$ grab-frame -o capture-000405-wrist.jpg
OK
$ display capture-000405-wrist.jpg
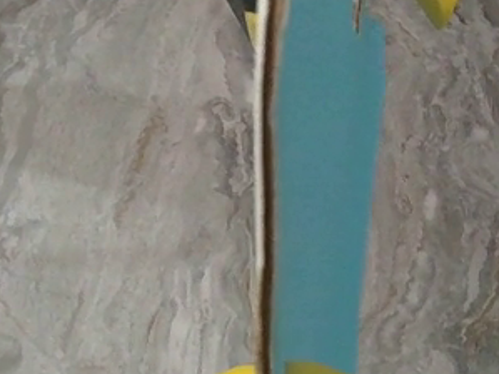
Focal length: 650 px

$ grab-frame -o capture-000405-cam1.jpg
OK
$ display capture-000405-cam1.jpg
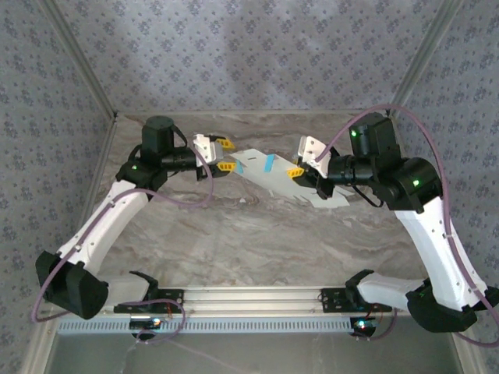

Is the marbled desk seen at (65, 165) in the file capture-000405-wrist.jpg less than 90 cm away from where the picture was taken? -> yep
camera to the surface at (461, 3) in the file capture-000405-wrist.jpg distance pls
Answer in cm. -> 75.5
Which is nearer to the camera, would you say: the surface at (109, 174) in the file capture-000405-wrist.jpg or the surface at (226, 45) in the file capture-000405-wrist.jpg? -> surface at (109, 174) in the file capture-000405-wrist.jpg
